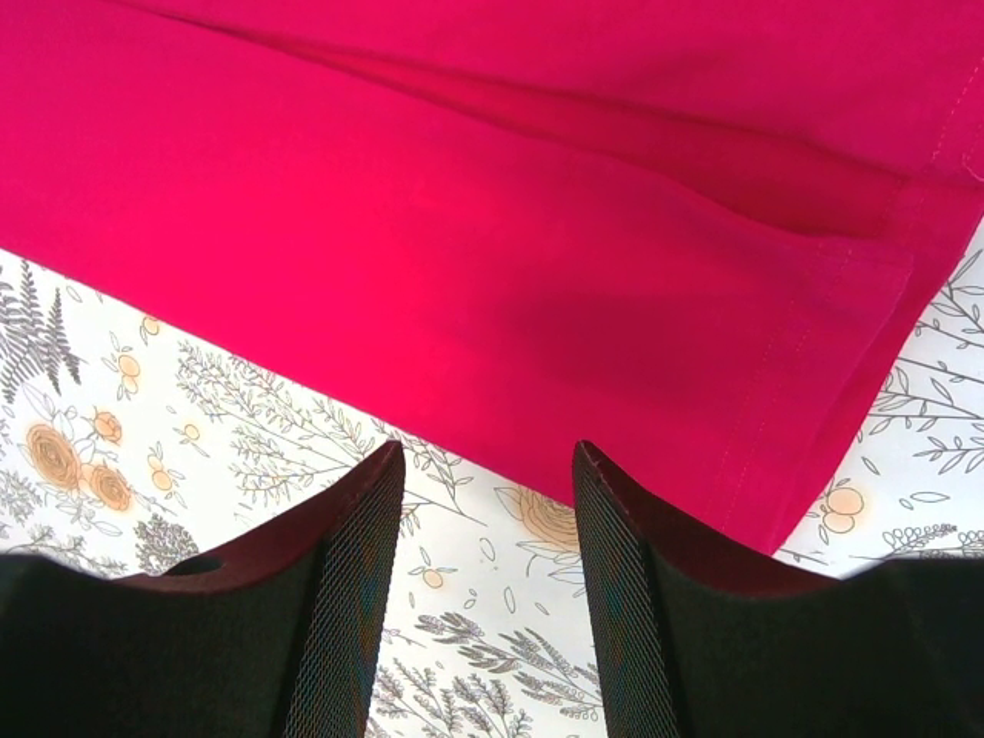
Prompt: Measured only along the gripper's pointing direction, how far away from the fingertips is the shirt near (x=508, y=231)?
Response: 3.1 in

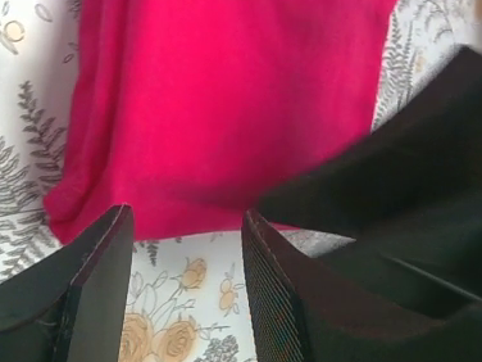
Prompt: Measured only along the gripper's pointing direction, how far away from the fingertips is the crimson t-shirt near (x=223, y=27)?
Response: 4.2 in

